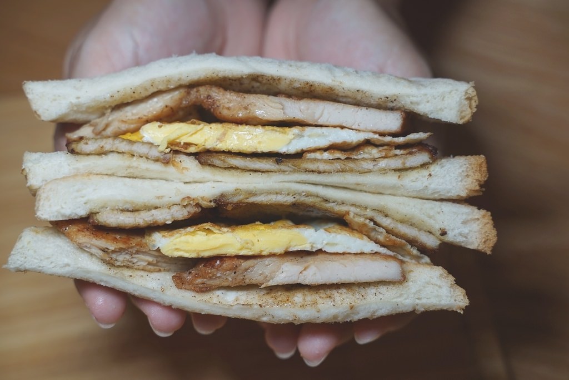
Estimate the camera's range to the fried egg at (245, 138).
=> 18.6 cm.
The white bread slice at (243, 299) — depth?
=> 19.3 cm.
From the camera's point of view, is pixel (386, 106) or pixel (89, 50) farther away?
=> Pixel (89, 50).
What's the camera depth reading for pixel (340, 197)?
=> 19.4 cm.
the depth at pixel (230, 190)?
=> 18.8 cm.
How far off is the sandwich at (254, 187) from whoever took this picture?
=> 18.9 cm.
